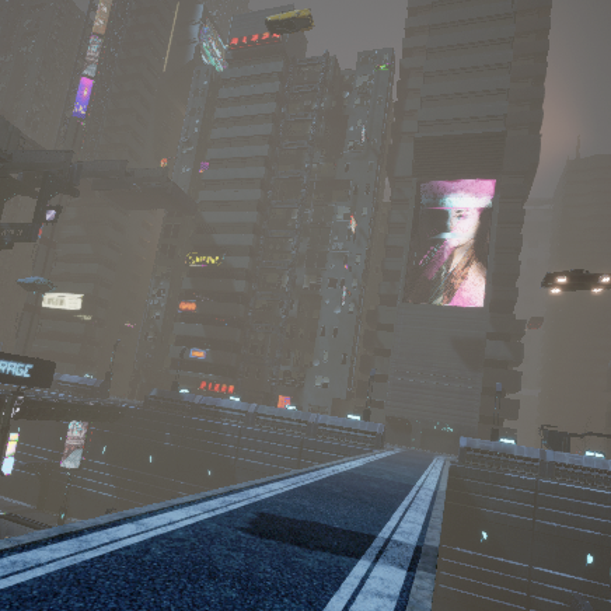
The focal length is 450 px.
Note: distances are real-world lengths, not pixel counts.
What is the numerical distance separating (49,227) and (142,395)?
25149 mm

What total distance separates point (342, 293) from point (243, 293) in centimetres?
1292

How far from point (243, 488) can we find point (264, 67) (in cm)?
6312

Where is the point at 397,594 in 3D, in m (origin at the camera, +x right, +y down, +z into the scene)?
(1.19, 3.79, 5.60)

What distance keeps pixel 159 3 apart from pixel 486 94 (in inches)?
2239

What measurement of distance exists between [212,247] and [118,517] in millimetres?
53284

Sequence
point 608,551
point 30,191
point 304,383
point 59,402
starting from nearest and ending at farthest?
point 608,551
point 59,402
point 30,191
point 304,383

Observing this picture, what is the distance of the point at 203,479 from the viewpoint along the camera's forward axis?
39.8 metres

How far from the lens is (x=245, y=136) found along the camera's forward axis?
6081 cm

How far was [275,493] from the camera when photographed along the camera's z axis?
35.3 feet

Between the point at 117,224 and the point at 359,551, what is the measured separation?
71270 mm

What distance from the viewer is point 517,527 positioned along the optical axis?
104 feet

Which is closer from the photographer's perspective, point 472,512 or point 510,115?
point 472,512

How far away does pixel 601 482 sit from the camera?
31321 mm

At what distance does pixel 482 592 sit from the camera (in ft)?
102

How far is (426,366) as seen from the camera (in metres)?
47.3

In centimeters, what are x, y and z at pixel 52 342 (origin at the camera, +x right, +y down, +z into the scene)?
(-3748, 563, 6457)

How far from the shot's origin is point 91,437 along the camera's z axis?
4474 cm

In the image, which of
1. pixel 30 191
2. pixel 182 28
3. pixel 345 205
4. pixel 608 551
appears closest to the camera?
pixel 608 551

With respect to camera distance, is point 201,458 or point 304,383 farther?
point 304,383

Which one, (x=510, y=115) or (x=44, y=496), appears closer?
(x=44, y=496)

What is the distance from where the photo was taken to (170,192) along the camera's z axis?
5550 cm

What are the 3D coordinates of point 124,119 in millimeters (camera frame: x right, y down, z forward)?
(-28360, -28516, 71437)
